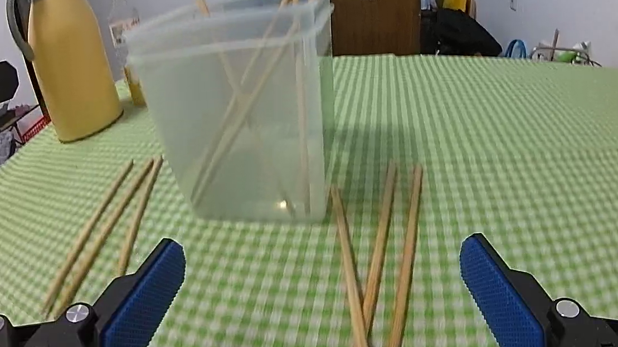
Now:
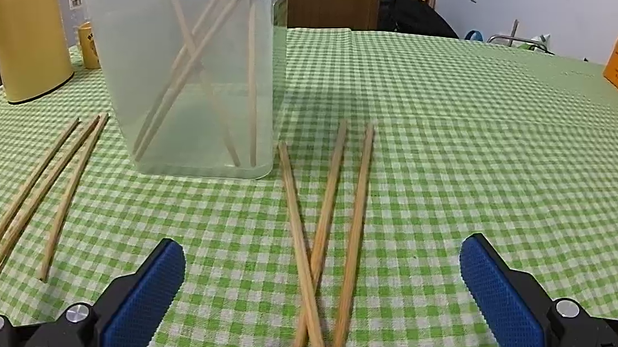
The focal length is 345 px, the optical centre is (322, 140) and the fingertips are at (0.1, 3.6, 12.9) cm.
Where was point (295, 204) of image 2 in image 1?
[348, 249]
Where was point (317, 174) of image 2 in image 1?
[368, 218]
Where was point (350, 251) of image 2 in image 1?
[400, 295]
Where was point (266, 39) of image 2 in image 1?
[314, 95]
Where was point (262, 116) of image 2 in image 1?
[314, 163]
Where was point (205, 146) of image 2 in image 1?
[260, 193]
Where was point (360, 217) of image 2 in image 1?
[409, 260]
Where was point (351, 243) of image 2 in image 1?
[401, 287]
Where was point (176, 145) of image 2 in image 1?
[232, 192]
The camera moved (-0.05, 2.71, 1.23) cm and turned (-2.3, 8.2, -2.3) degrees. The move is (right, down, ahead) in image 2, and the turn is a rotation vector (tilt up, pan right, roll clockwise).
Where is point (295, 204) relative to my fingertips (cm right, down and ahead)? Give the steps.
Match in image 1: (348, 249)
Lens distortion: too large to triangulate
Estimated depth: about 23.6 cm
Right of the camera = (x - centre x) * depth / focal length = (295 - 322) * 23.6 / 345 = -1.8 cm
Down from the camera = (y - centre y) * depth / focal length = (204 - 140) * 23.6 / 345 = 4.4 cm
Offset = (right, down, depth) - fingertips = (-1.8, 4.4, 23.6) - (0.1, 3.6, 12.9) = (-1.9, 0.8, 10.7) cm
Would the fingertips close on that exact spot? no
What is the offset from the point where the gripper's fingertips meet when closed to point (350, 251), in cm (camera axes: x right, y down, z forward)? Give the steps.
Match in image 1: (400, 295)
Lens distortion: too large to triangulate
Estimated depth: about 20.4 cm
Right of the camera: about 1.7 cm
Down from the camera: about 6.8 cm
Offset = (right, down, depth) - fingertips = (1.7, 6.8, 20.4) - (0.1, 3.6, 12.9) = (1.6, 3.2, 7.5) cm
Would the fingertips close on that exact spot? no
